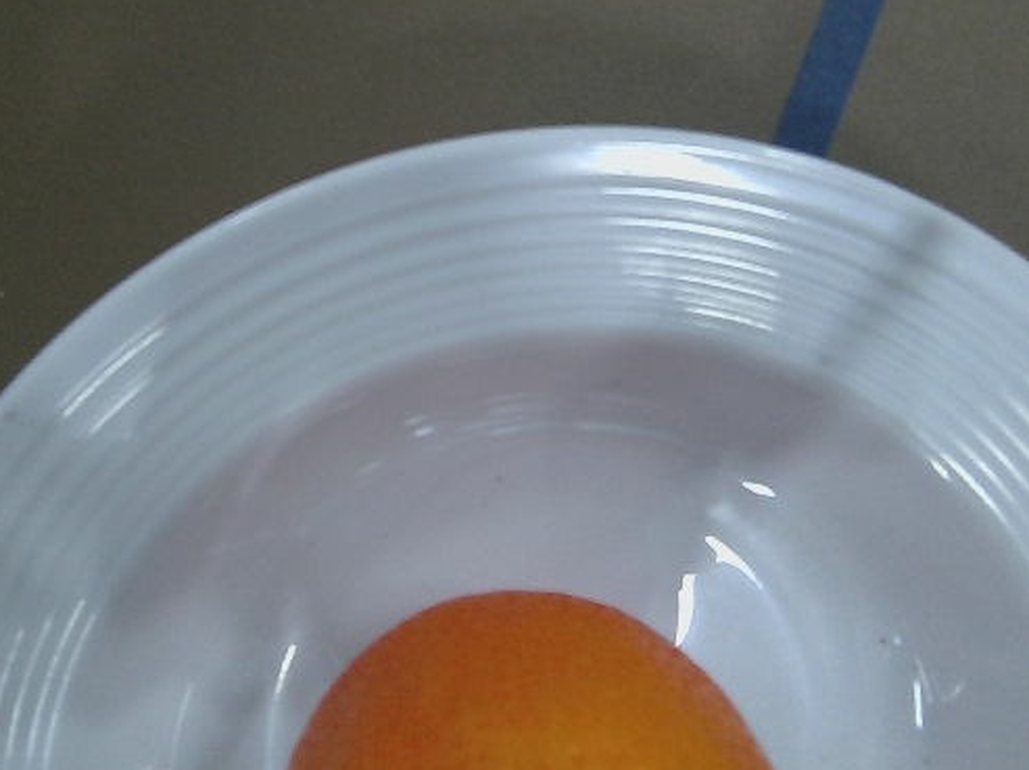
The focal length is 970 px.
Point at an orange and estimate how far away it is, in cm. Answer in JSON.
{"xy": [512, 700], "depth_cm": 11.9}
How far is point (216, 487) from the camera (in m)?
0.141
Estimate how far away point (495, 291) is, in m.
0.135
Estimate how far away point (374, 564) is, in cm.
16.4
